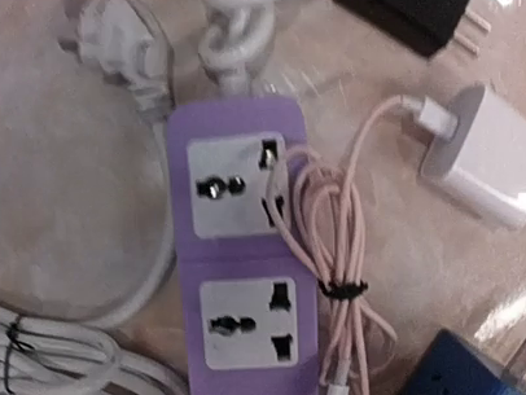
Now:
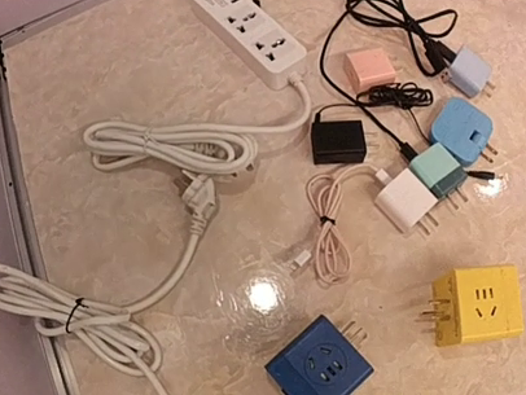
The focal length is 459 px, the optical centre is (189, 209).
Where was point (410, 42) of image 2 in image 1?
out of view
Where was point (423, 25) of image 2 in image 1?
out of view
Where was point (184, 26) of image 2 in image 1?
out of view
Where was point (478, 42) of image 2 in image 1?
out of view
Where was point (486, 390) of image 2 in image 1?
out of view
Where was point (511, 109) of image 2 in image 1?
out of view
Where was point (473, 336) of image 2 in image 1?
out of view
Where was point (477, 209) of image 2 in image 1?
out of view
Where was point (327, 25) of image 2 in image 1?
out of view
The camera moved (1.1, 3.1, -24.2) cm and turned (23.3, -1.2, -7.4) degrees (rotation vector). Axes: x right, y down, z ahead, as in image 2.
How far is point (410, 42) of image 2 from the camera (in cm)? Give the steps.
Match in image 1: out of view, so can't triangulate
Depth ≈ 44.1 cm
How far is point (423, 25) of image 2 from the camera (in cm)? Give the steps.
Match in image 1: out of view, so can't triangulate
Depth ≈ 46.0 cm
